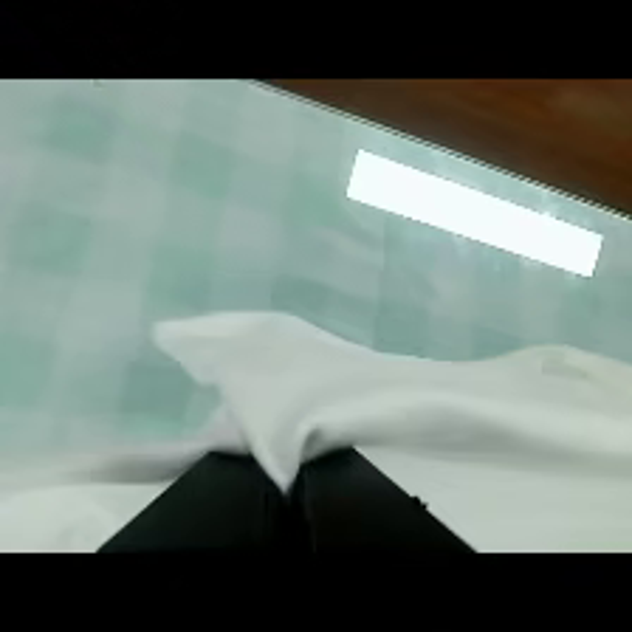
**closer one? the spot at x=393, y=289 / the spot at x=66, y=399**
the spot at x=66, y=399

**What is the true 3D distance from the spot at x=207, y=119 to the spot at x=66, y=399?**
20.3 cm

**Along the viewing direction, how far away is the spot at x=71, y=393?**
37.4 cm

